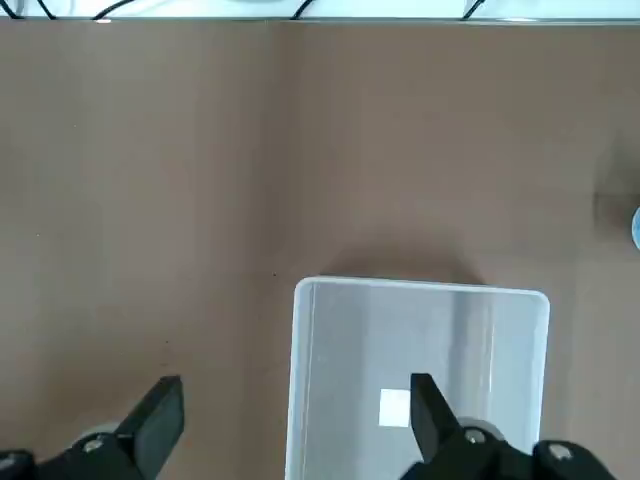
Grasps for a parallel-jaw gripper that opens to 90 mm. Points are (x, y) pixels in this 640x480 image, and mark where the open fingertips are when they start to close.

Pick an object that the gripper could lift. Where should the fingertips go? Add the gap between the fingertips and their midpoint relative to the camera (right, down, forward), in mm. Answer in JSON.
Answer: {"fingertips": [[417, 294], [418, 269]], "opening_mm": 25, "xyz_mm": [96, 40, 386]}

